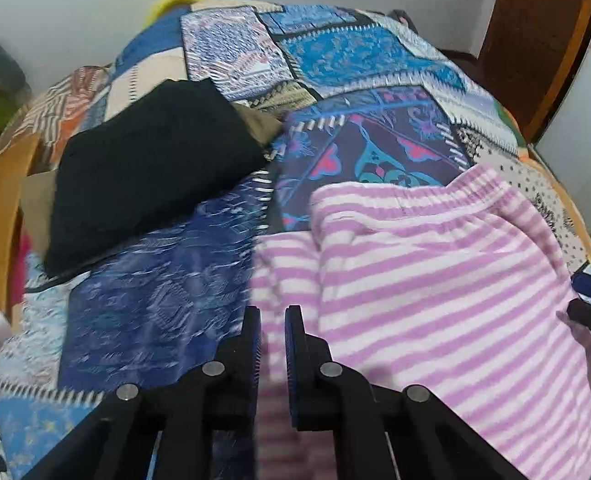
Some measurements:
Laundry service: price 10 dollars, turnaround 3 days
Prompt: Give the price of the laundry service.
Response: 10 dollars

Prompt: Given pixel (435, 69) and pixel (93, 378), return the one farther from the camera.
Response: pixel (435, 69)

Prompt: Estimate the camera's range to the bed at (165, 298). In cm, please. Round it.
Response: 19

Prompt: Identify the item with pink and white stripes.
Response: A piece of clothing or fabric

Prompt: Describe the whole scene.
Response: A black two-fingered gripper is positioned over a surface covered with a colorful patchwork cloth. A striped pink and white piece of fabric lies on the right, and a folded black cloth lies on the upper left. Part of a brown wooden surface is visible in the top right corner.

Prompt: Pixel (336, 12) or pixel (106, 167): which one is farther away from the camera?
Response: pixel (336, 12)

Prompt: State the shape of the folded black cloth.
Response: It is roughly rectangular.

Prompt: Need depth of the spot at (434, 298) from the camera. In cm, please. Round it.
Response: 13

